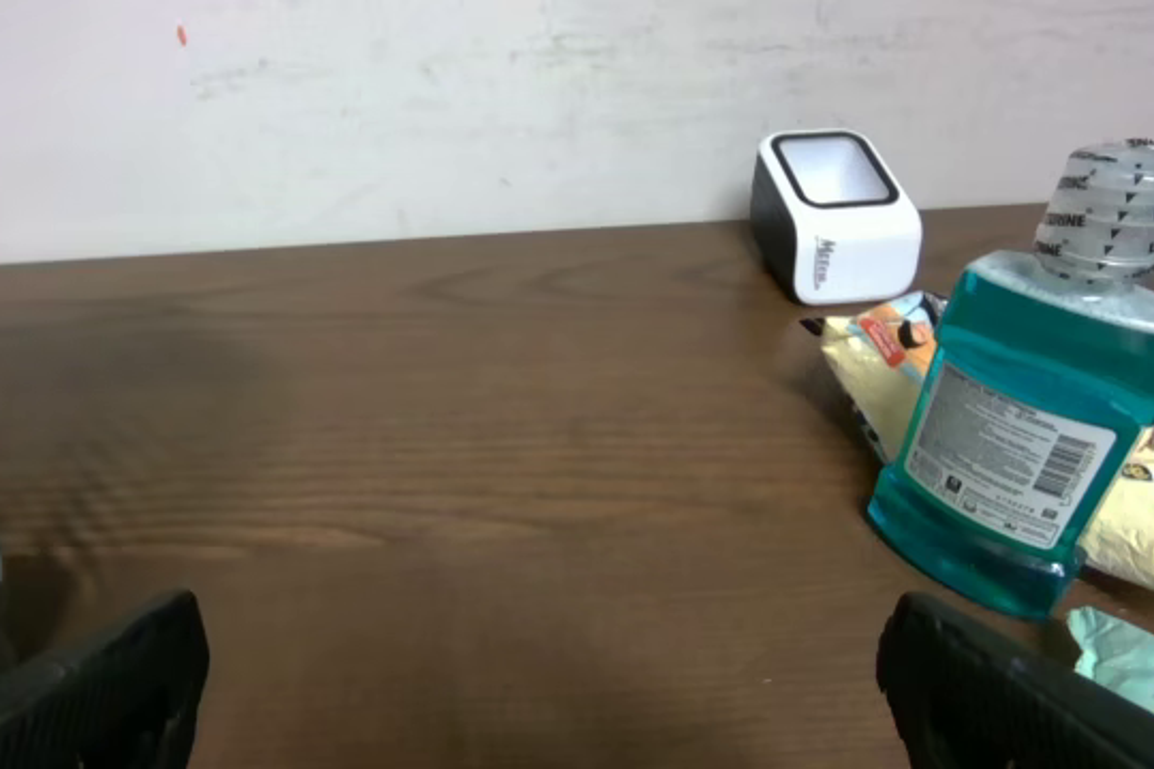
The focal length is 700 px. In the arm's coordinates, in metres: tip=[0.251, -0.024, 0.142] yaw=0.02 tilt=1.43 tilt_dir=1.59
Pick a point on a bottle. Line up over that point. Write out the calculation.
Bottle: pixel (1067, 353)
Spot straight below the gripper: below the image
Error right in the image ≈ 0.172 m
Error up in the image ≈ 0.130 m
Image right, in the arm's axes = (cos(yaw), sin(yaw)) = (cos(0.02), sin(0.02)) = (1.000, 0.020)
Image up, in the arm's axes = (-sin(yaw), cos(yaw)) = (-0.020, 1.000)
Move = error right * image right + error up * image up = 0.172 * (1.000, 0.020) + 0.130 * (-0.020, 1.000) = (0.169, 0.133) m
Target = tip + move = (0.251, -0.024) + (0.169, 0.133) = (0.420, 0.109) m
Length of the move = sqrt(0.169^2 + 0.133^2) = 0.215 m
Lined up before the move (within 0.02 m)? 0.215 >= 0.02, so no
